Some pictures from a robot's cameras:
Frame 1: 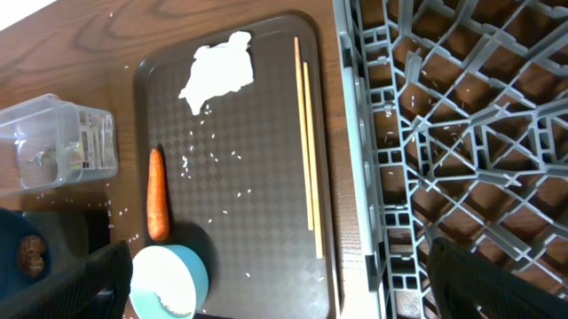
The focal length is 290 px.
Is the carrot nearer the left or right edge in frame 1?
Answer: left
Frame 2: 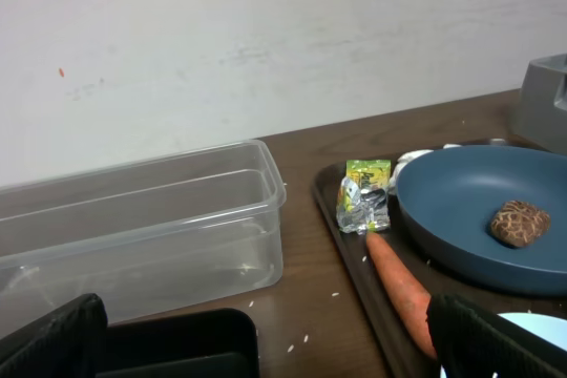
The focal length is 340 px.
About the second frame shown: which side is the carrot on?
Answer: right
